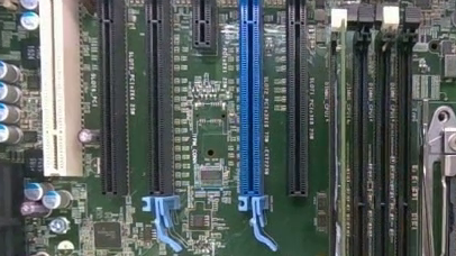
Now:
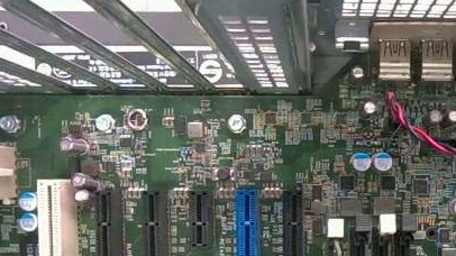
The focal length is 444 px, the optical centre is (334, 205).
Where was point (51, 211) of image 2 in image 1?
[52, 5]
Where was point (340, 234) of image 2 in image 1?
[343, 25]
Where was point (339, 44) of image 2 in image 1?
out of view
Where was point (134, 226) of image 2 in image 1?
[136, 34]
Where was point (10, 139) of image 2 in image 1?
out of view
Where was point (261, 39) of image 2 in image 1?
out of view
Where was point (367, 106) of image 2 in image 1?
out of view
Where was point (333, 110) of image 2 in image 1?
out of view
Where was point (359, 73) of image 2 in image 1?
out of view
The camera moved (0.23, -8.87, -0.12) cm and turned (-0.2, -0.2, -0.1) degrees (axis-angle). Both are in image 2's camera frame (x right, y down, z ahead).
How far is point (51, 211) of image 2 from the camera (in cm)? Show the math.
Match in image 1: (52, 5)
Lens distortion: too large to triangulate
Estimated depth ≈ 18.8 cm
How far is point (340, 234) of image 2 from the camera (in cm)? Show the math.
Match in image 1: (343, 25)
Lens distortion: small
With the camera's turn undone = (343, 25) rotated by (0.2, 0.2, 0.1) degrees = (345, 23)
Shift in y = 23 - 234 = -211 px
Pixels from centre = 23 - 205 = -182 px
Depth = (focal length * move down - pixels from centre * move ahead) / shift = (444 * (-8.87) - (-182) * (-0.12)) / (-211) = (-3938.28 - 21.84) / (-211) = -3960.12 / (-211) = 18.8 cm
